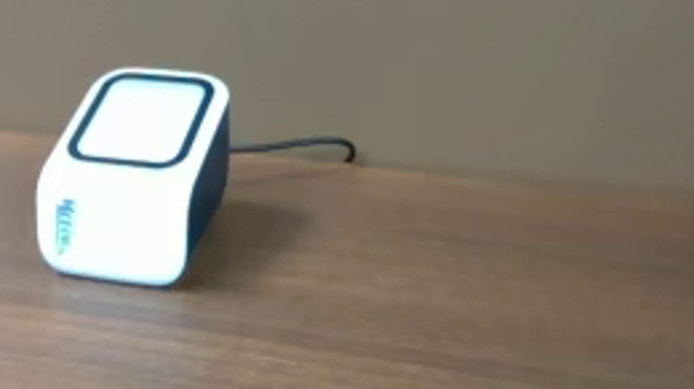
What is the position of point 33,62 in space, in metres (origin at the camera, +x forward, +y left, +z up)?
(0.657, 0.244, 0.103)

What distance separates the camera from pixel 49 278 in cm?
47.9

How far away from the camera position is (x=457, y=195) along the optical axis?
0.595 metres

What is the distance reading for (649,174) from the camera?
0.616 metres

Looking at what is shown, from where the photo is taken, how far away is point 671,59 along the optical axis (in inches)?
22.83

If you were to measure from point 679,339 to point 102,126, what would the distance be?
334 mm

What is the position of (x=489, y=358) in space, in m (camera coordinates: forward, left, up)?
(0.432, -0.069, -0.081)

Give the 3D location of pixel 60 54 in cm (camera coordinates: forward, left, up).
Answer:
(65.0, 22.0, 10.7)

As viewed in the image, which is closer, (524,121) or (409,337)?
(409,337)

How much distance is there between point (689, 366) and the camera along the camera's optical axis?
434mm

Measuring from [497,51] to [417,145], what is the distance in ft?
0.291

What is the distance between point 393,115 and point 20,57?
0.293 meters

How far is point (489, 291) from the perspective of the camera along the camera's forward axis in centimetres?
48.6

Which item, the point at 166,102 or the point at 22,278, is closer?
the point at 22,278

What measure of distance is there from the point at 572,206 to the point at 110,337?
31.8cm

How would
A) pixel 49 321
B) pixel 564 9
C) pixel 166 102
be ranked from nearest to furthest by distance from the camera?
1. pixel 49 321
2. pixel 166 102
3. pixel 564 9

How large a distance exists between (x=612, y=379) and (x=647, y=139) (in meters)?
0.237

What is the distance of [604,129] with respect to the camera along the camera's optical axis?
0.607m

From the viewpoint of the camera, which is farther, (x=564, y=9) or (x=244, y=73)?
(x=244, y=73)

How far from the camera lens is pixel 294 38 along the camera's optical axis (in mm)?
615

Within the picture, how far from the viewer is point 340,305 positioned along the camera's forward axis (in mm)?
469

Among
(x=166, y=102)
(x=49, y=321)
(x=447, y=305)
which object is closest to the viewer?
(x=49, y=321)

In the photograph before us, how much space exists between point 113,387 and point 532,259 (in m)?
0.255
